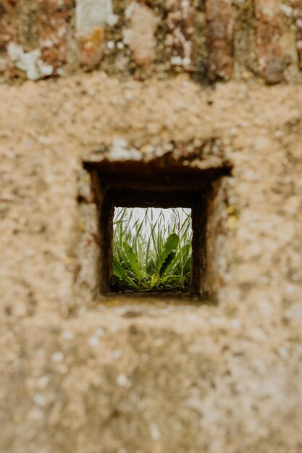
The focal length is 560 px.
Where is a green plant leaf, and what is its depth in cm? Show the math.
Pixel: (168, 253)
Edge pixels: (160, 275), (175, 233)
Span in pixels = sqrt((175 - 160)^2 + (275 - 233)^2) = 45 px
Real span: about 10.5 cm
Distance from the camera = focal length * real span / span in pixels = 560 * 10.5 / 45 = 130.7 cm
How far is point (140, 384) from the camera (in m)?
0.591
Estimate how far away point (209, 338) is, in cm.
59.7
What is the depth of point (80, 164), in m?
0.624
